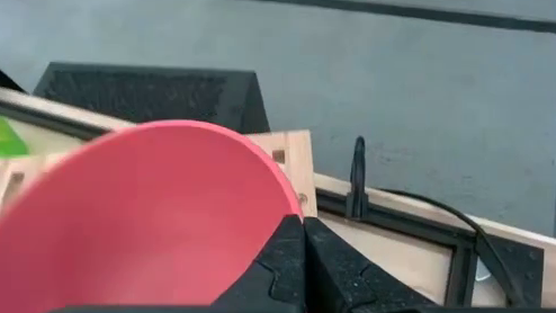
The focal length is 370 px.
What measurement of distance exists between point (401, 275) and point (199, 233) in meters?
0.272

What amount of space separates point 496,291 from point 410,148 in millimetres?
1021

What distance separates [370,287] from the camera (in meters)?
0.064

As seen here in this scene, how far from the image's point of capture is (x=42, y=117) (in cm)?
54.5

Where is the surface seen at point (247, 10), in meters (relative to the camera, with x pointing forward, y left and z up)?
(1.839, 0.156, 0.725)

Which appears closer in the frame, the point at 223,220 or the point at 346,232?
the point at 223,220

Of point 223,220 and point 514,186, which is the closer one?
point 223,220

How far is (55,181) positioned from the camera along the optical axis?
15.3 cm

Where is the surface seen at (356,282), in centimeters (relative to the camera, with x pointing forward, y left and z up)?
(6.5, -1.4, -2.3)

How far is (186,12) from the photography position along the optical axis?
1.909m

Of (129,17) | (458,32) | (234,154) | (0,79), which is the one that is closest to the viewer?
(234,154)

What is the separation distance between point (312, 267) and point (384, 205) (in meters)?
0.334

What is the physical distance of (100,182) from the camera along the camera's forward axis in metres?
0.160

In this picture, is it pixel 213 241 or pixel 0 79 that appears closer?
pixel 213 241

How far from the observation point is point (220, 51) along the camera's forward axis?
5.675 ft

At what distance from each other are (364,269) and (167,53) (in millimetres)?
1866

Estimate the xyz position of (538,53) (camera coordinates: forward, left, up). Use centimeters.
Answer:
(145.6, -101.6, 40.1)

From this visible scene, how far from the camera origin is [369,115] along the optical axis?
1.419 meters

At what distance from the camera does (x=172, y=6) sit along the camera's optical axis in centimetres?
195.0

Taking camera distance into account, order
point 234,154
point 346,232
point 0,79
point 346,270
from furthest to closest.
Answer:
point 0,79 > point 346,232 > point 234,154 > point 346,270

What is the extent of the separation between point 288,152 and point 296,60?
4.692ft

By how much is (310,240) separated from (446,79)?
154.8 cm

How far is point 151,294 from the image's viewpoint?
0.170m
